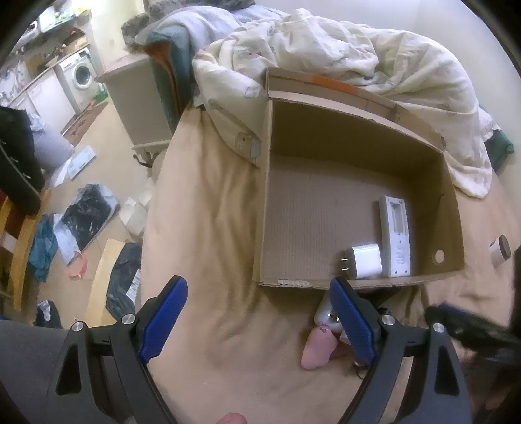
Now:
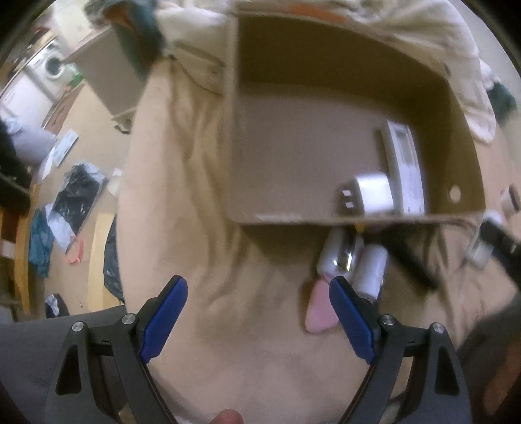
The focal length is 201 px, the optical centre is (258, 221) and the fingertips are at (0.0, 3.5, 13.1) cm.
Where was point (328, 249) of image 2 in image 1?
[324, 305]
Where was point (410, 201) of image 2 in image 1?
[398, 265]
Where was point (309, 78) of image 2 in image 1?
[323, 154]
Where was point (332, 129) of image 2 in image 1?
[337, 203]
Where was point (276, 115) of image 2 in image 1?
[293, 188]
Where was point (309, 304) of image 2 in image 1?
[306, 345]
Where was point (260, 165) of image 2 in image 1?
[277, 233]
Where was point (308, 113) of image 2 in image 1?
[319, 188]
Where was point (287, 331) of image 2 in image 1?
[285, 366]
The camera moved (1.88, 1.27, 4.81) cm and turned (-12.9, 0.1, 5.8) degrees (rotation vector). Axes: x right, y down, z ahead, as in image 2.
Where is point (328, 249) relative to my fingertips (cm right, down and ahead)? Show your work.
Same point in image 1: (324, 305)
Lens distortion: too large to triangulate
Depth by eye: about 18.1 cm
Right of the camera: about 6.7 cm
Down from the camera: about 2.7 cm
From the fingertips = (right, down, depth) - fingertips = (6.7, 2.7, 18.1) - (0.0, 3.5, 13.1) = (6.7, -0.8, 5.0) cm
Between the fingers? no
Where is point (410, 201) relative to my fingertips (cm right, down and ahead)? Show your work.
Same point in image 1: (398, 265)
Lens distortion: too large to triangulate
Depth by eye: about 19.0 cm
Right of the camera: about 18.4 cm
Down from the camera: about -2.4 cm
From the fingertips = (right, down, depth) - fingertips = (18.4, -2.4, 19.0) - (0.0, 3.5, 13.1) = (18.4, -5.9, 5.9) cm
Between the fingers? no
